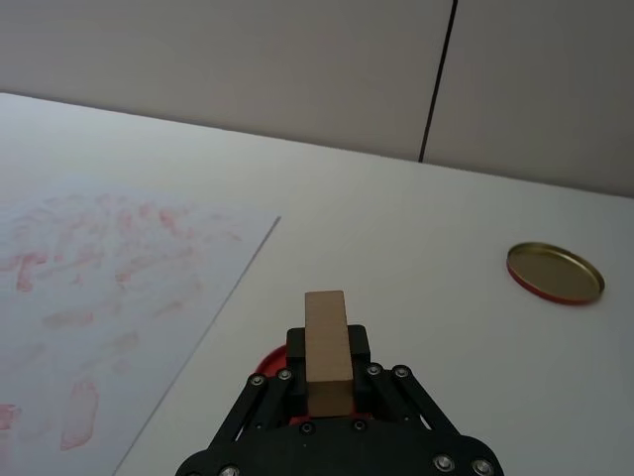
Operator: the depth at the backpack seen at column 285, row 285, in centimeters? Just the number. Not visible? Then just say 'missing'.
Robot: missing
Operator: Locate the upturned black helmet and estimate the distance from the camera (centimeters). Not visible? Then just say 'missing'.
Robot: missing
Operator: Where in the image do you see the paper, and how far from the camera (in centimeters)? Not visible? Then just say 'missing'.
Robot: column 109, row 289, 25.4 centimetres
